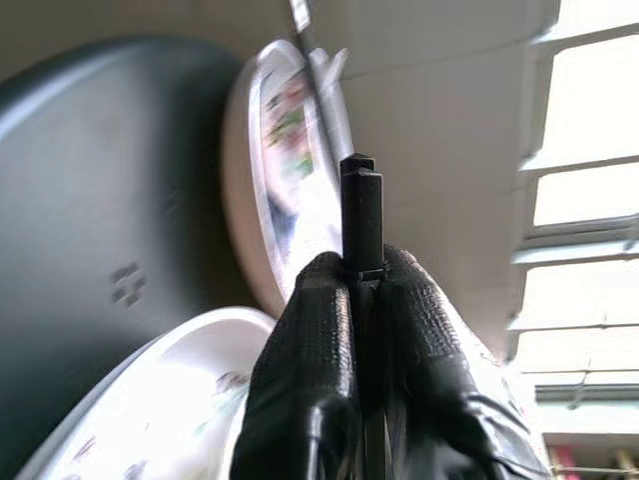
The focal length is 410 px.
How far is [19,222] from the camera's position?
117 millimetres

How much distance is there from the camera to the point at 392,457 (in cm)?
6.7

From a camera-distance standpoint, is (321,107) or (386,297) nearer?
(386,297)

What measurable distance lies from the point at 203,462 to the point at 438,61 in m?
0.433

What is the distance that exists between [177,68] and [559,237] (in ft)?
2.600

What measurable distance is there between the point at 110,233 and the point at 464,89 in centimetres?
43.0

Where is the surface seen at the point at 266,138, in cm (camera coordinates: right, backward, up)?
(-3.4, -25.6, 6.2)

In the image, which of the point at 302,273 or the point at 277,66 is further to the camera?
the point at 277,66

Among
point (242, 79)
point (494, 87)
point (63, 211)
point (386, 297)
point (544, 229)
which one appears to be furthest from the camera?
point (544, 229)

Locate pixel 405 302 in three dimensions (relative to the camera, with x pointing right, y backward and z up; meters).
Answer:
(0.015, -0.069, -0.011)

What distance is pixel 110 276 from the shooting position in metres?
0.149

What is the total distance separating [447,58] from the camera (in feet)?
1.442

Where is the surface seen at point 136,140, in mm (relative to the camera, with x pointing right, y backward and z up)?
(-77, -169, 40)

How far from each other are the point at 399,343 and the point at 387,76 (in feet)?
1.462

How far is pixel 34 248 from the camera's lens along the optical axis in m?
0.121

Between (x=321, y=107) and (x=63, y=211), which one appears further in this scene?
(x=321, y=107)

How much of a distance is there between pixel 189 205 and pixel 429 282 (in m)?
0.152

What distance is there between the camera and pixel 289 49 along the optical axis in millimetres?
251

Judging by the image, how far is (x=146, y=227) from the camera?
0.557 feet

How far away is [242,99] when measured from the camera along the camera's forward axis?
0.237 metres

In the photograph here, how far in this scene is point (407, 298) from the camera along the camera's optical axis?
6.9 cm

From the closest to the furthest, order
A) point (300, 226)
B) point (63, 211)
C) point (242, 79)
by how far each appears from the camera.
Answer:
point (63, 211) → point (242, 79) → point (300, 226)

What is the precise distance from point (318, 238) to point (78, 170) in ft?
0.689
